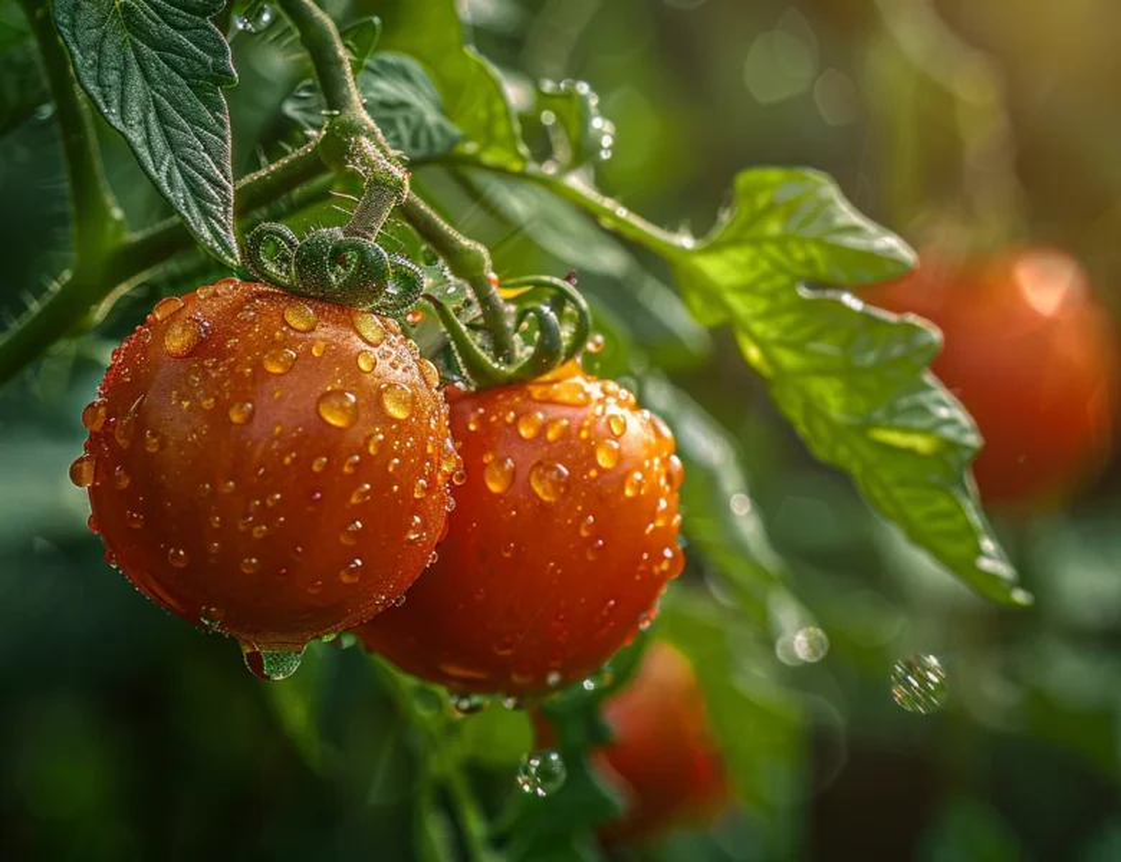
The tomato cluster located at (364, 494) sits 8.4 in from the camera.
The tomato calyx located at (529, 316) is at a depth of 10.0 in.
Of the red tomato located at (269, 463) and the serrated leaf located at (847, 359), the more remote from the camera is the serrated leaf.
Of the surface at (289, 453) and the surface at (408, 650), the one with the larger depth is the surface at (408, 650).
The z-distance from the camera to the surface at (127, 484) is 8.5 in.
